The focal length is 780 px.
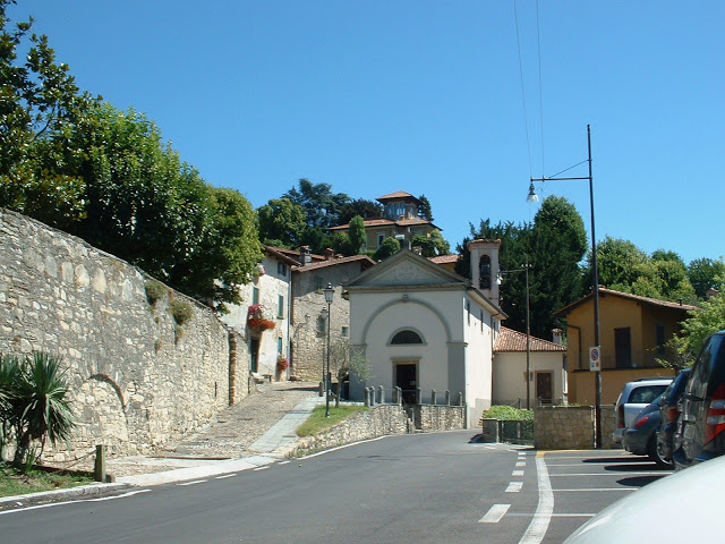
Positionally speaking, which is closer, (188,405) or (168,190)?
(188,405)

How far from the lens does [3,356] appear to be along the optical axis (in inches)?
513

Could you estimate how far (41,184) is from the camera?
784 inches

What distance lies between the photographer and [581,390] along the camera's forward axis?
4550cm

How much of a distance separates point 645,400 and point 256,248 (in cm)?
2399

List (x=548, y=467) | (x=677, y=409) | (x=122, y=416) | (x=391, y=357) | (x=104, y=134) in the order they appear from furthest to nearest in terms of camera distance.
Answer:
(x=391, y=357)
(x=104, y=134)
(x=122, y=416)
(x=548, y=467)
(x=677, y=409)

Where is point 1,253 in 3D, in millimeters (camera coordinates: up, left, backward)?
(323, 6226, -13422)

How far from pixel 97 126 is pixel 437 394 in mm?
24086

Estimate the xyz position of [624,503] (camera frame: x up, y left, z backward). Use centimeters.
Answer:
(-75, -84, -250)

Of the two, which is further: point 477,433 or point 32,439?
point 477,433

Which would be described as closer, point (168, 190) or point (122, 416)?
point (122, 416)

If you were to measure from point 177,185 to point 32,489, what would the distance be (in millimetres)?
18997

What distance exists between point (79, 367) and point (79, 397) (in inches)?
24.1

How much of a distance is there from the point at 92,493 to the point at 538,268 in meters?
56.4

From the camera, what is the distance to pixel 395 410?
35.8m

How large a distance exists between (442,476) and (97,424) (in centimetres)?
763

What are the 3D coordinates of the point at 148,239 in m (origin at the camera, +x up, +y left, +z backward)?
(1.13, 7.48, -27.23)

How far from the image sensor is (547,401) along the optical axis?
177ft

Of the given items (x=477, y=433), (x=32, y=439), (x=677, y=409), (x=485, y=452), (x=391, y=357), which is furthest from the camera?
(x=391, y=357)

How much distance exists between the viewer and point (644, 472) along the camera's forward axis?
13.3 meters

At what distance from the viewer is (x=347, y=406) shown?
31844 millimetres

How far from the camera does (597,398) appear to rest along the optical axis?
74.1 ft

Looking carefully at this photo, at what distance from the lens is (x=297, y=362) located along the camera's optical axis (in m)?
54.7
